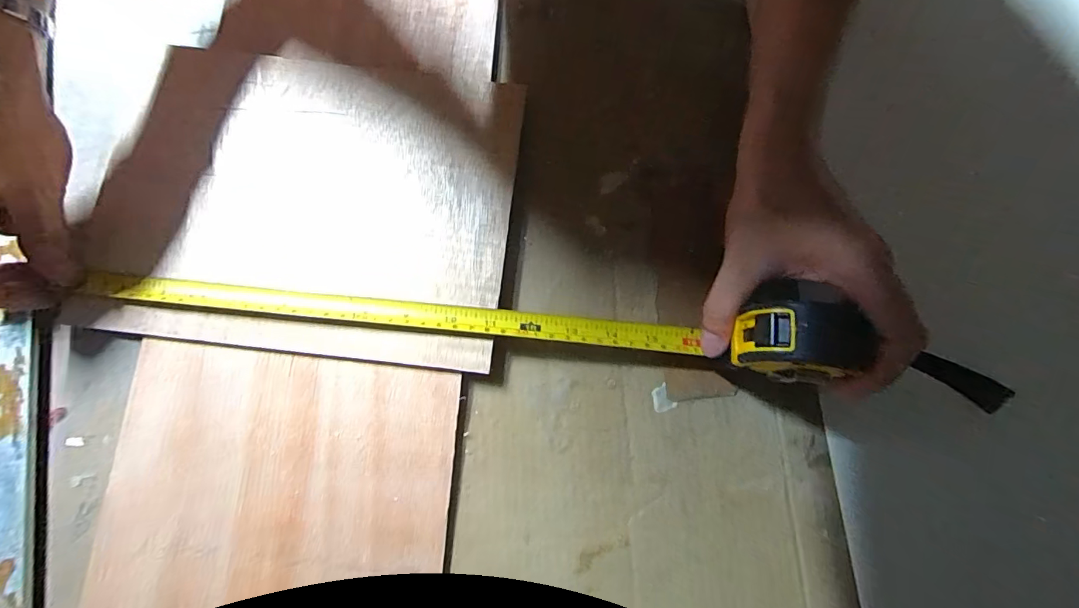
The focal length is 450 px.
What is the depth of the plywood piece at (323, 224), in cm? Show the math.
Edges: (93, 206), (504, 256)
Actual size ≈ 27.4 cm
Apparent size = √((504 - 93)² + (256 - 206)²) = 414 px
Depth = focal length · actual size / apparent size = 450 · 27.4 / 414 = 29.8 cm
